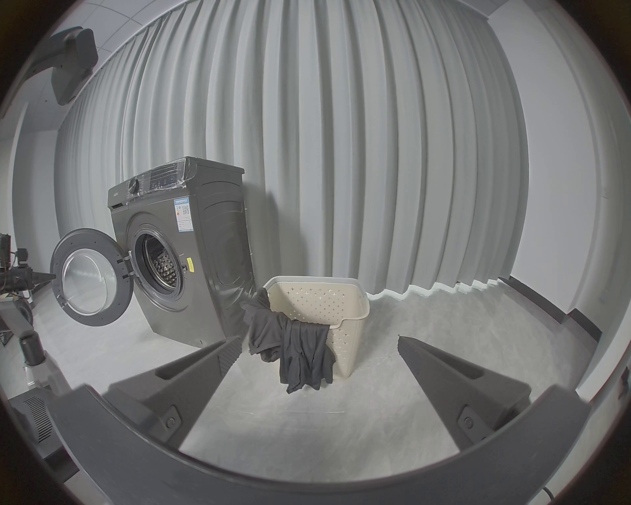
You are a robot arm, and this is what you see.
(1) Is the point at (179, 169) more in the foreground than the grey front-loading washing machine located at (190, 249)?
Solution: Yes
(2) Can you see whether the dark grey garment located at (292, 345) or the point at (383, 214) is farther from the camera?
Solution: point at (383, 214)
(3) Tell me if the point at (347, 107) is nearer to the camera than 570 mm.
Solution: No
